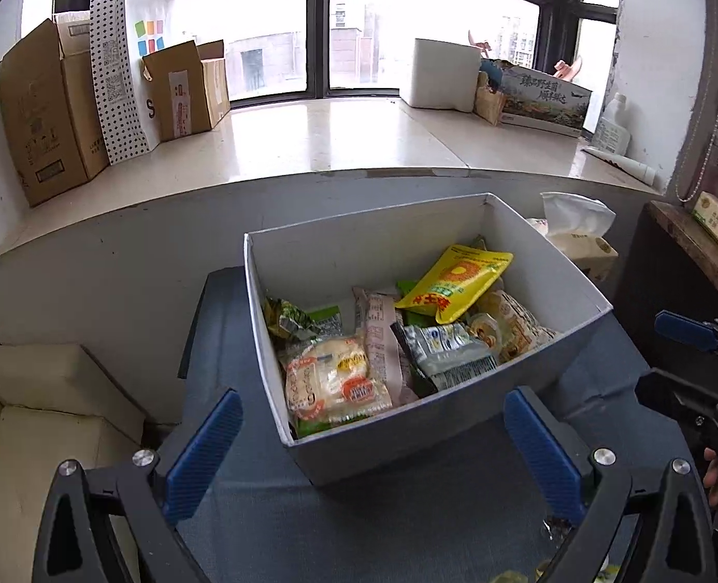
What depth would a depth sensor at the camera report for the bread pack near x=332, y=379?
9.5 in
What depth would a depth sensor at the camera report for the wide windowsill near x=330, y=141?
17.9 in
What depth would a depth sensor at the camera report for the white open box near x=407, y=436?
8.0 in
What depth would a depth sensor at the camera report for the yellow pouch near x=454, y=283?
12.5 in
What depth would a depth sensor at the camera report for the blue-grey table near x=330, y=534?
7.9 in
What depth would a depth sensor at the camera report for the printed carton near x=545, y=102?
22.8 in
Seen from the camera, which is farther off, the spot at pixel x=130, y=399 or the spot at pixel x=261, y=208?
The spot at pixel x=130, y=399
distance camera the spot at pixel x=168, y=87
18.3 in
